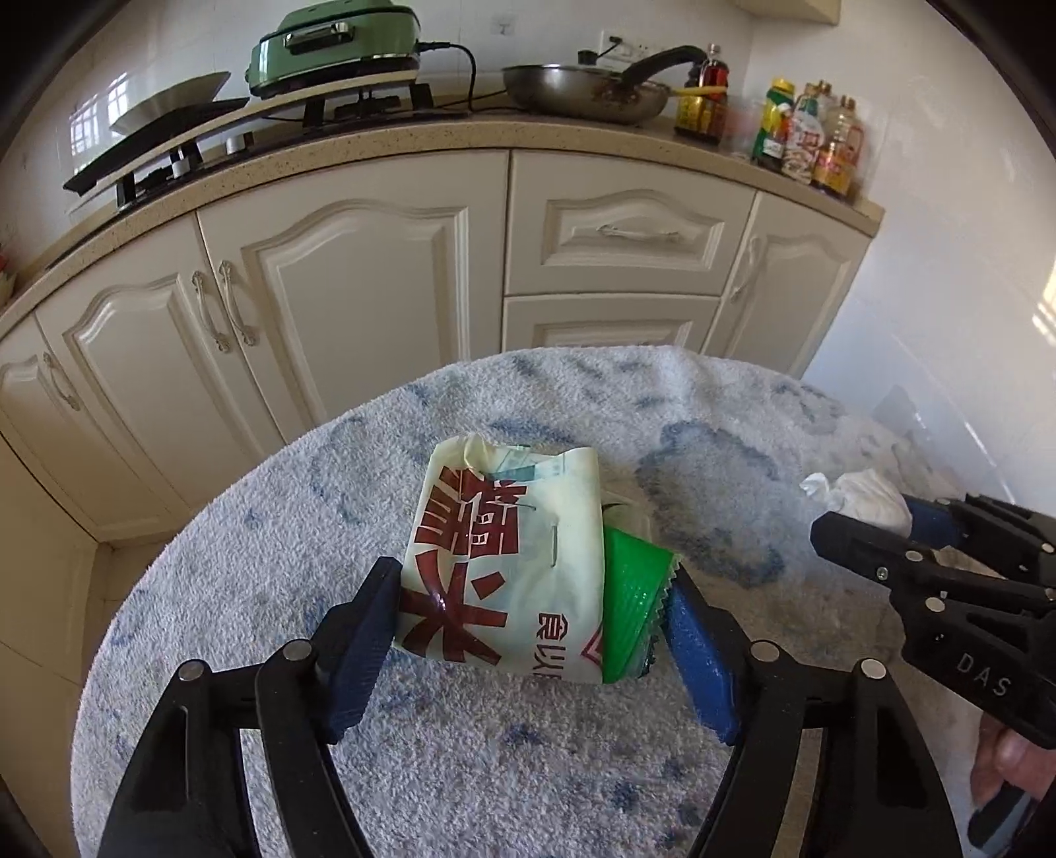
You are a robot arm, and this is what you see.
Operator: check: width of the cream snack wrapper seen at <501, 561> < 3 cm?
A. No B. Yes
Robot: A
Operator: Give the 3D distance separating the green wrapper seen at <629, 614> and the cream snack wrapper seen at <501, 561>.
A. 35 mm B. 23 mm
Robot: A
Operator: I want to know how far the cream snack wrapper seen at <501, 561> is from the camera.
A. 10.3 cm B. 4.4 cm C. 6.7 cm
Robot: A
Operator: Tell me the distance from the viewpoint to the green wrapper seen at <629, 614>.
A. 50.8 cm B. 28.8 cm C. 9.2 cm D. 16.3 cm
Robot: C
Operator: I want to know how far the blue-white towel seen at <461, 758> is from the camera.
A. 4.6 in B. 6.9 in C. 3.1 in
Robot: C
